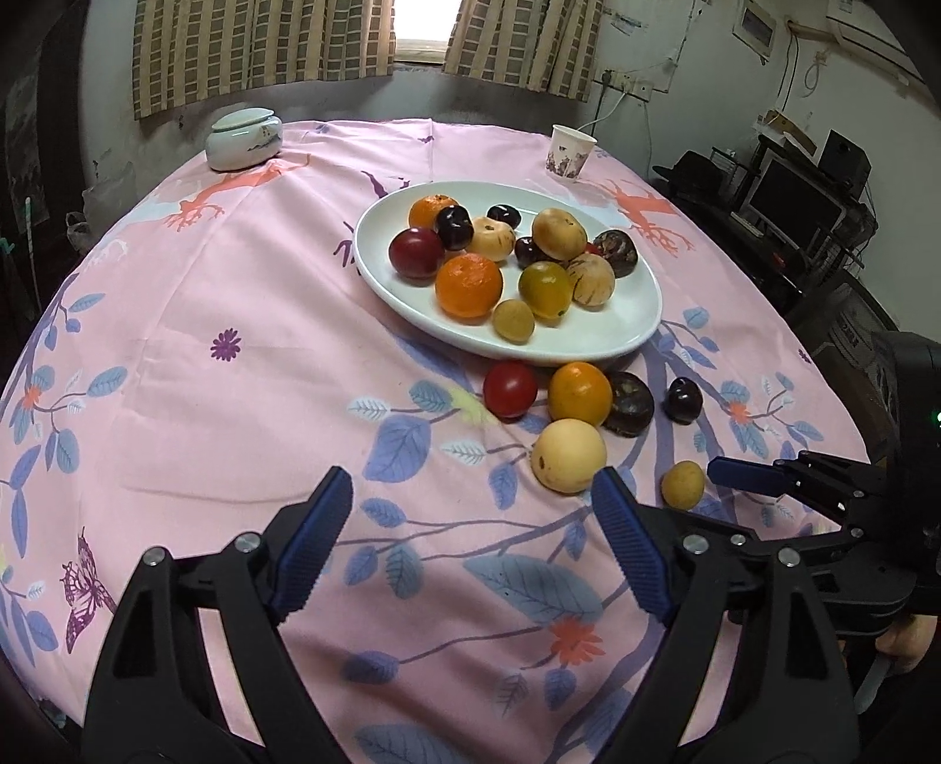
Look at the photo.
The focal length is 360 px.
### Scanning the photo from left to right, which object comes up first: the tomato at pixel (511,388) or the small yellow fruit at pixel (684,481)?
The tomato.

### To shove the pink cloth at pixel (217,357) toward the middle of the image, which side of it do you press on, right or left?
Left.

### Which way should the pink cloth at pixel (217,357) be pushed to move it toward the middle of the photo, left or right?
Right.

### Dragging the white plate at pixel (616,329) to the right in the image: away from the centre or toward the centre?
Away from the centre.

